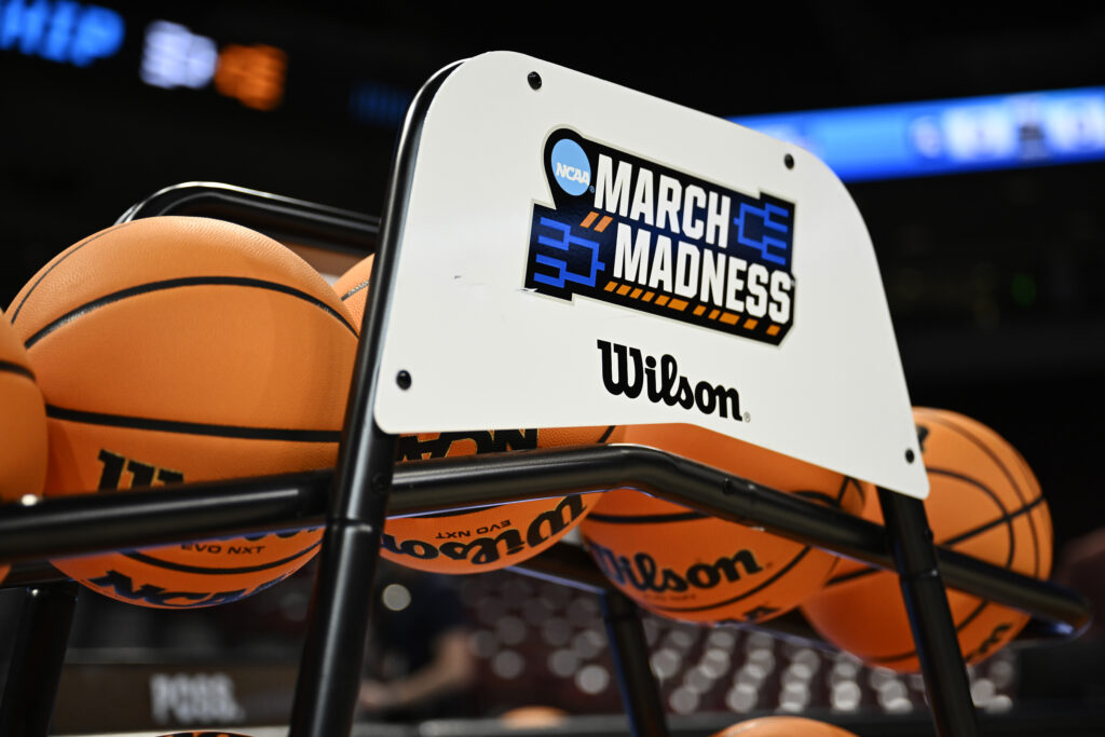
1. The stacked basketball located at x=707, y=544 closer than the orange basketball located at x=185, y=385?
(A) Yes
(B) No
(B)
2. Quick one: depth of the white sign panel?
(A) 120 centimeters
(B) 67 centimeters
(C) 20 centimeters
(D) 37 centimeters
(A)
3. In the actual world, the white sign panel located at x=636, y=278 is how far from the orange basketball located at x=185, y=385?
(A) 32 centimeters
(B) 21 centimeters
(A)
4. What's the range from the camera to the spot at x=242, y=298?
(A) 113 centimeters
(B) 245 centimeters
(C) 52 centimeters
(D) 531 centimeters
(A)
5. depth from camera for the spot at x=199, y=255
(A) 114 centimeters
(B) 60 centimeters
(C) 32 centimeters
(A)
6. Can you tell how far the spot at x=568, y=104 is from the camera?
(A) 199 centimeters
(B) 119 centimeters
(B)
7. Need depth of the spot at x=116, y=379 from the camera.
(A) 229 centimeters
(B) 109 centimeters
(B)
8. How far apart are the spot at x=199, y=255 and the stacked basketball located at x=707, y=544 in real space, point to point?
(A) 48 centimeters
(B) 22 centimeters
(A)
